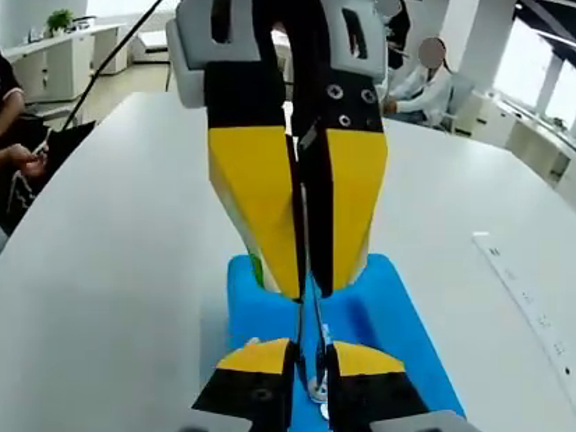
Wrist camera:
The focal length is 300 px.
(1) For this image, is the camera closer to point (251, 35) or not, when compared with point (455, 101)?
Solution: Yes
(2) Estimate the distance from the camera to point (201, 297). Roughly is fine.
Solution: 224 mm
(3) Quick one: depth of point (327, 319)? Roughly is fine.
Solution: 225 mm
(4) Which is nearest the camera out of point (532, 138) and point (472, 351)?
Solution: Point (472, 351)
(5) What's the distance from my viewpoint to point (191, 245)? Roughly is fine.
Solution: 265 mm
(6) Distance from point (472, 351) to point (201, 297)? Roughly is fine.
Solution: 243 mm
